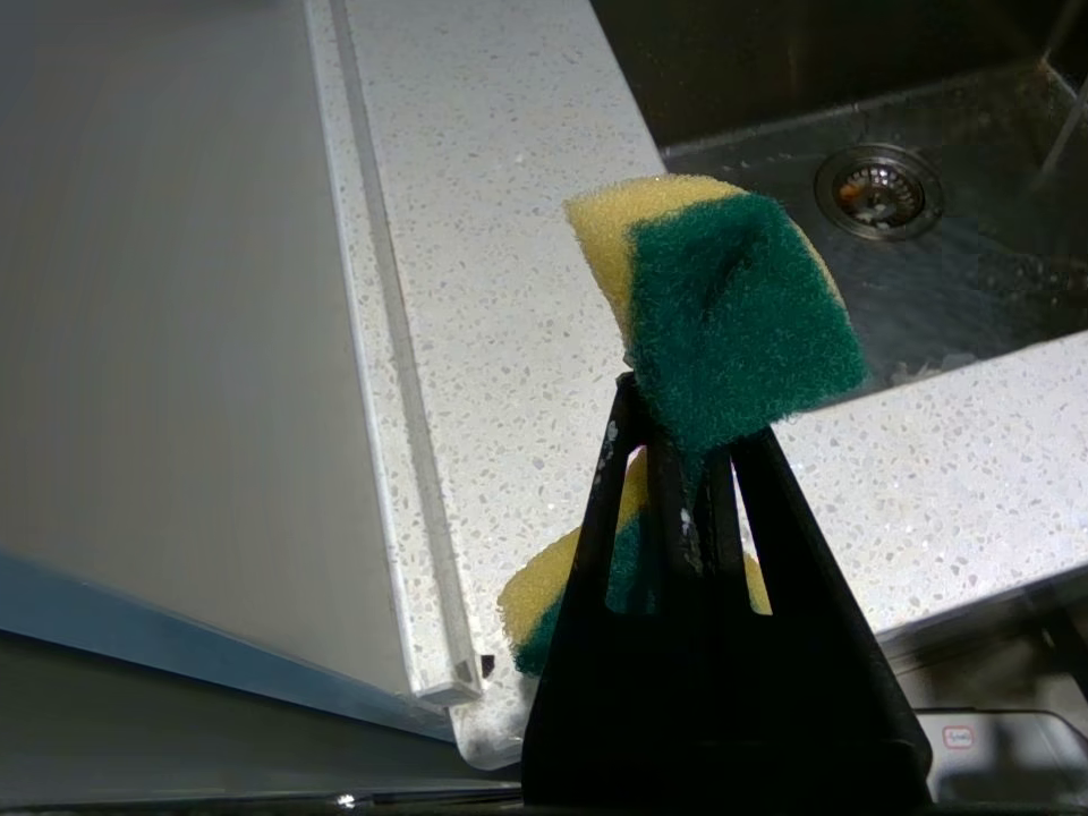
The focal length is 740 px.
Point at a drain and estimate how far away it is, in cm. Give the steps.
Position in the image: (880, 190)
Opposite edges: (816, 192), (941, 192)
Apparent size = 941 − 816 = 125 px
Actual size ≈ 11.4 cm
Distance from the camera = focal length × actual size / apparent size = 740 × 11.4 / 125 = 67.5 cm
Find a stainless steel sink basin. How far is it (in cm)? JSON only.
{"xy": [880, 109], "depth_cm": 71.5}
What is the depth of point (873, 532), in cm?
30.5
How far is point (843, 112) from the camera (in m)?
0.71
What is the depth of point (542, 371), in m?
0.35
